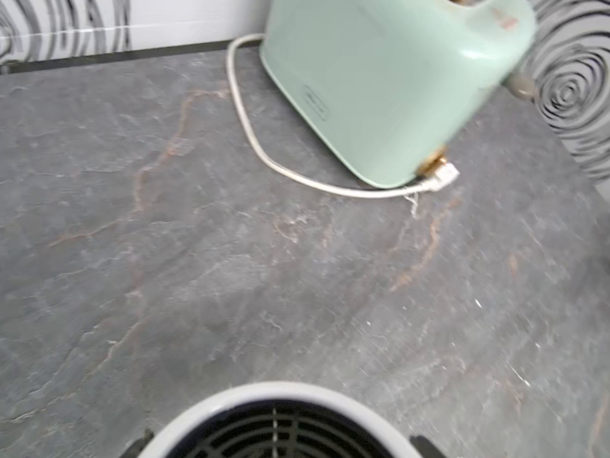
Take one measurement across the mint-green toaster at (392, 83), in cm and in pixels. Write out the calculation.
Physical size ≈ 21.5 cm
Edges: (276, 83), (499, 83)
Size in the image = 499 - 276 = 223 px
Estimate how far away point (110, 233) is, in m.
0.28
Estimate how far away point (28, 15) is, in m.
0.31
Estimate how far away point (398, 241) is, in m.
0.36
